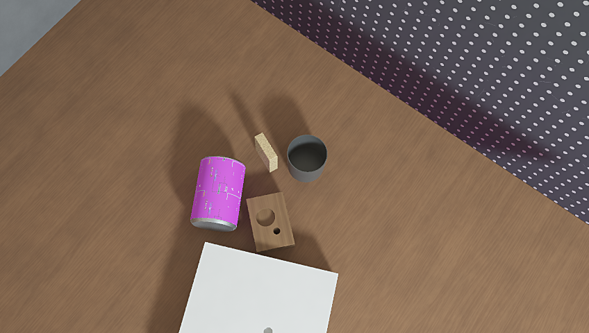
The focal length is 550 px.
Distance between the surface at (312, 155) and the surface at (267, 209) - 0.128 metres
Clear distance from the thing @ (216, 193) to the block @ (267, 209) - 0.008 metres
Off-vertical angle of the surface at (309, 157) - 90°
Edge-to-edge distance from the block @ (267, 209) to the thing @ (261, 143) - 0.046 metres
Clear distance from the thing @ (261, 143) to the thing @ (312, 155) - 0.016 metres
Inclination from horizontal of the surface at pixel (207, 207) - 13°
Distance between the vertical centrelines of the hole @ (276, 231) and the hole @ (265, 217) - 0.029 metres
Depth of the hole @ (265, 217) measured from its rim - 0.008 metres
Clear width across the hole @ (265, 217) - 0.031 metres
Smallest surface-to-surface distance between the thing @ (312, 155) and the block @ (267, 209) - 0.036 metres
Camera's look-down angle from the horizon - 71°
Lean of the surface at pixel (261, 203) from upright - 90°
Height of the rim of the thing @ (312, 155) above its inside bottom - 0.055 metres
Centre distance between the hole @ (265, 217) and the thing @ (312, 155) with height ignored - 0.120 metres
